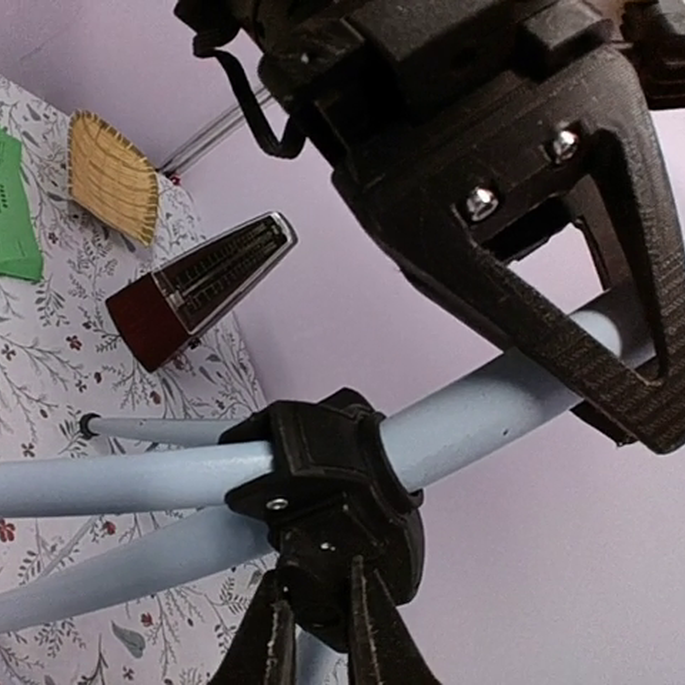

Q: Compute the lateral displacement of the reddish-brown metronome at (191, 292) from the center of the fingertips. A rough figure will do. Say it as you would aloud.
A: Twelve centimetres to the left.
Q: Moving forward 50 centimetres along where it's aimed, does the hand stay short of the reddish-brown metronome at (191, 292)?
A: No.
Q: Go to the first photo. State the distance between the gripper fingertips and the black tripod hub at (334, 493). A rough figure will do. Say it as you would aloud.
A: Two centimetres.
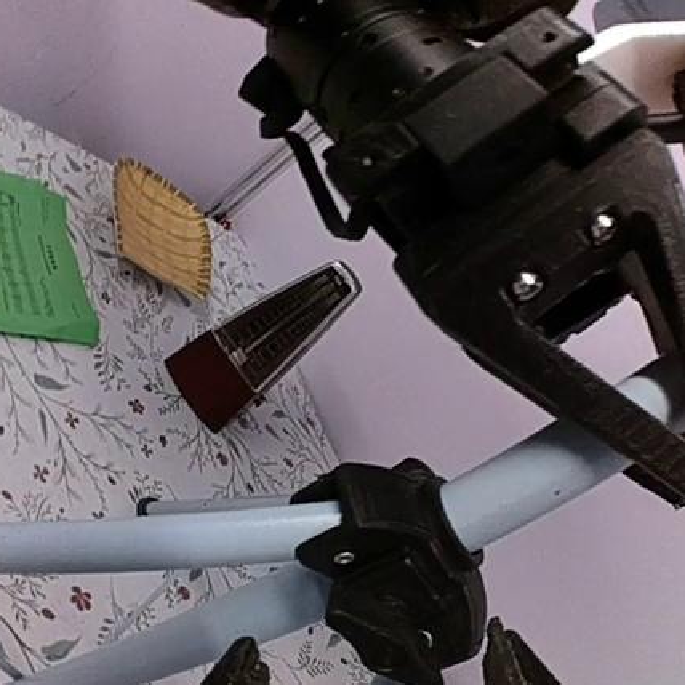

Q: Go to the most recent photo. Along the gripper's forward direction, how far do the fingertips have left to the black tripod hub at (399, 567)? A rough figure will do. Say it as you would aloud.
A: Two centimetres.
